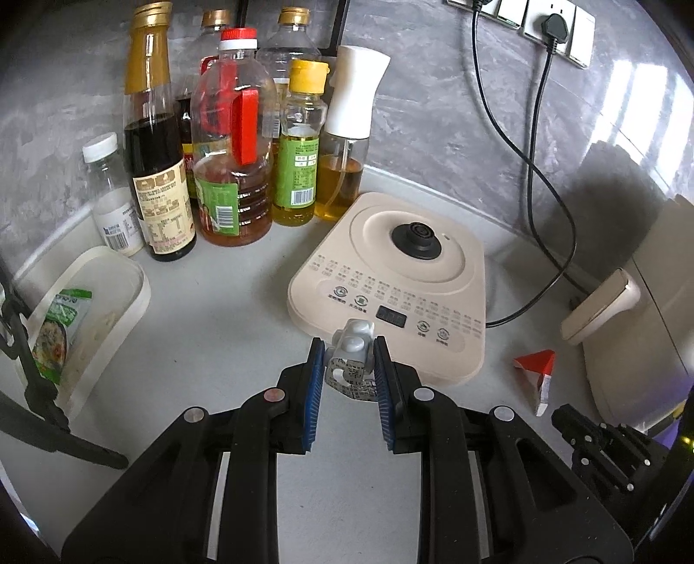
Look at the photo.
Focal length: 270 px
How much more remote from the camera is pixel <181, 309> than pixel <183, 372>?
35 millimetres
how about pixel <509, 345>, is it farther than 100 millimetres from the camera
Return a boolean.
true
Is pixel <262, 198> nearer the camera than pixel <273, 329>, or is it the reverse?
pixel <273, 329>
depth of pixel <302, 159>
247 millimetres
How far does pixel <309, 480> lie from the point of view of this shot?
134 millimetres
